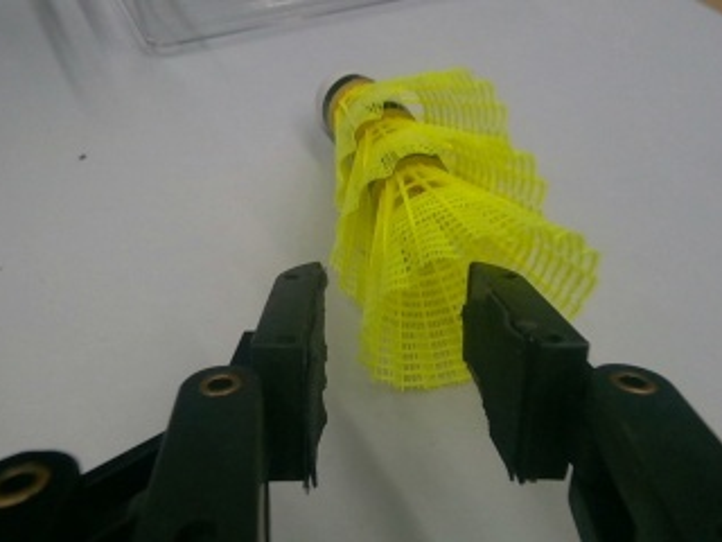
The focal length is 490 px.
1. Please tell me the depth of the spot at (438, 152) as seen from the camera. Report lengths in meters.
~0.131 m
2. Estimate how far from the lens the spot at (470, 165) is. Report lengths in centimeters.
~14.1 cm
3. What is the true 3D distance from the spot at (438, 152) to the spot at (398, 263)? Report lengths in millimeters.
~40 mm
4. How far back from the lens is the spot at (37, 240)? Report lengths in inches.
~6.5 in
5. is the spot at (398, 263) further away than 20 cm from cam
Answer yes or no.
No
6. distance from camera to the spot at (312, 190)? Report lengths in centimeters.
~19.2 cm
